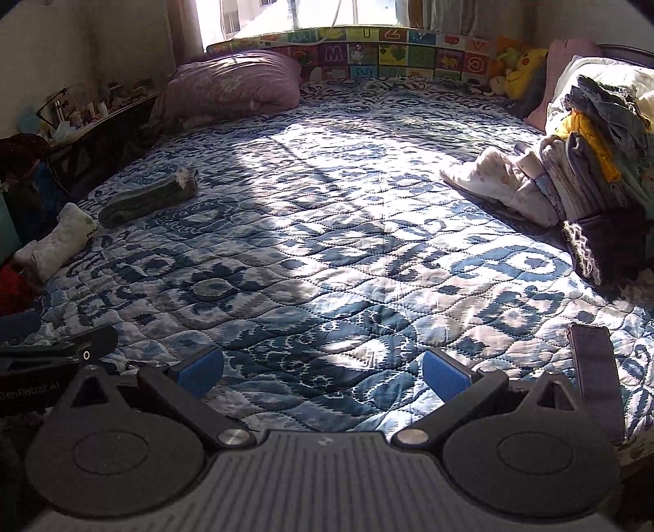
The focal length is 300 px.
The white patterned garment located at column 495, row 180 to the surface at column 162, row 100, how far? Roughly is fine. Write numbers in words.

one thousand four hundred millimetres

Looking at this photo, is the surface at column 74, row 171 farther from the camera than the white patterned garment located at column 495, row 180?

yes

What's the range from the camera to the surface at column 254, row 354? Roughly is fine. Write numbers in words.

three hundred twenty-six millimetres

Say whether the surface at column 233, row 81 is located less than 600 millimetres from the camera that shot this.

no

